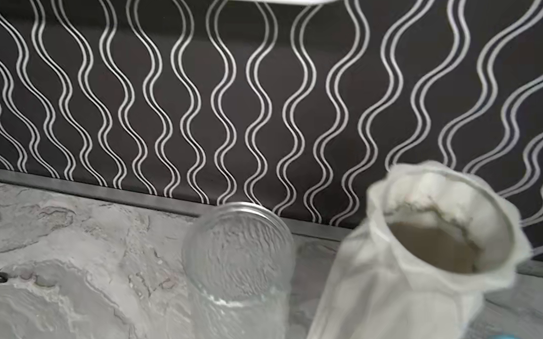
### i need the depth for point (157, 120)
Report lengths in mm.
About 421 millimetres

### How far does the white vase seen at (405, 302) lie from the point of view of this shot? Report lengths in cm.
About 16.8 centimetres

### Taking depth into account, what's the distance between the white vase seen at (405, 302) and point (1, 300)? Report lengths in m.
About 0.429 metres

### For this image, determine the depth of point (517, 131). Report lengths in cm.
About 35.8 centimetres

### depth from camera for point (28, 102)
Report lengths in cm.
About 43.3 centimetres

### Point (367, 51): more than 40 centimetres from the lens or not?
Nope

